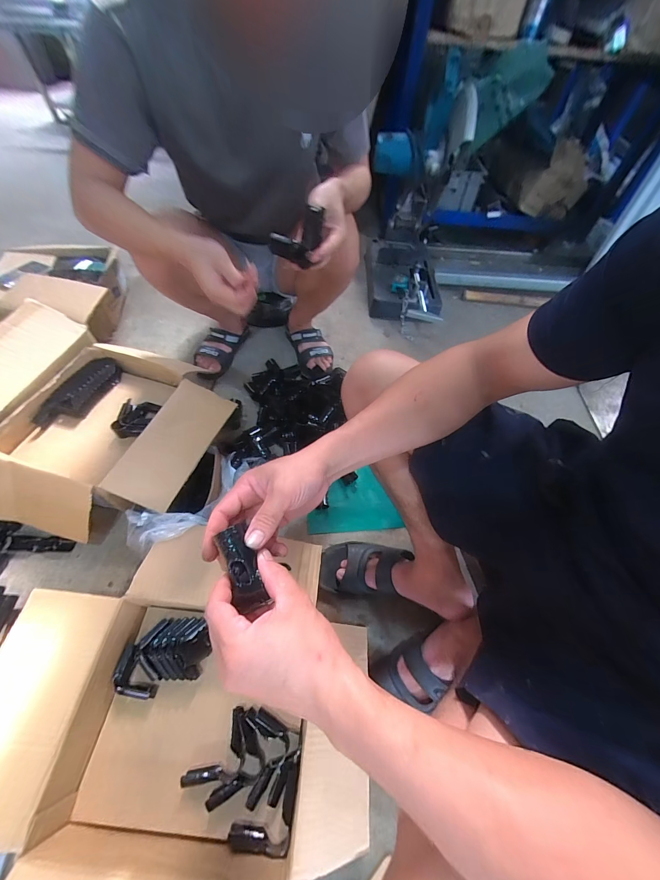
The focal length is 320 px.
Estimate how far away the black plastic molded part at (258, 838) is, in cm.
42.6
